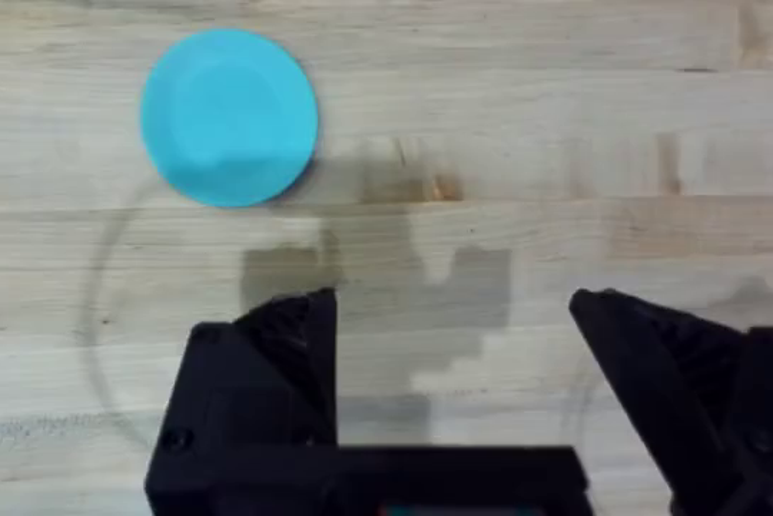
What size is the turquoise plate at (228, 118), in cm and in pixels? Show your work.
Actual size ≈ 11.6 cm
Edges: (141, 117), (318, 117)
Apparent size = 318 − 141 = 177 px
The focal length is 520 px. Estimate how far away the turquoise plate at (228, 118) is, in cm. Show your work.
Distance from the camera = focal length × actual size ÷ apparent size = 520 × 11.6 ÷ 177 = 34.1 cm
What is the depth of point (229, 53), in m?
0.342
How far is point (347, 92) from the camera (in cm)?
35.6
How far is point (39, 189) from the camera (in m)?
0.343
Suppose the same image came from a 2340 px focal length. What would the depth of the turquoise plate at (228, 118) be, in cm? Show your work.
Distance from the camera = focal length × actual size ÷ apparent size = 2340 × 11.6 ÷ 177 = 153.4 cm
